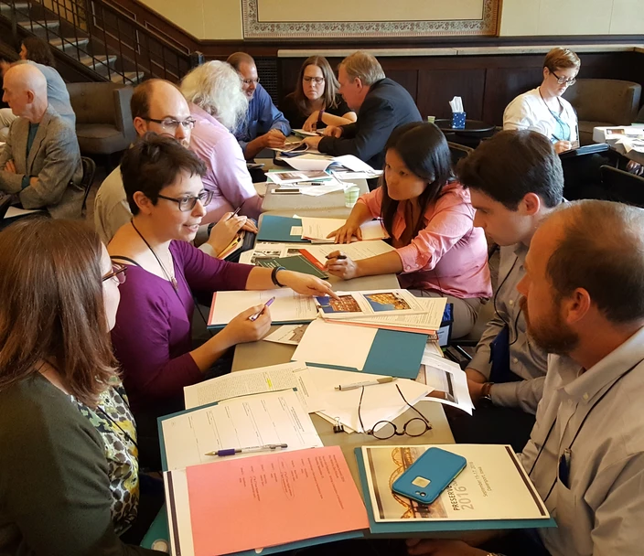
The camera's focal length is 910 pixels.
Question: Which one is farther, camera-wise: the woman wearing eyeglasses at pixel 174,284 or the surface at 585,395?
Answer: The woman wearing eyeglasses at pixel 174,284.

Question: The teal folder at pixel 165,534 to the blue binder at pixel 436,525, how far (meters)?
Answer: Roughly 0.41 m in a straight line.

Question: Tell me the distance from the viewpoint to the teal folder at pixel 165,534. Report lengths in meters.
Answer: 1.38 m or so.

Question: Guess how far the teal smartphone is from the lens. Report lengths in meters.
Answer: 1.43 m or so.

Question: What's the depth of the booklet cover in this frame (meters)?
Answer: Somewhere near 1.40 m.

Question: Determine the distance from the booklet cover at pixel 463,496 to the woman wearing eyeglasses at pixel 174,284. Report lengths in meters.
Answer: About 0.87 m, straight-line.

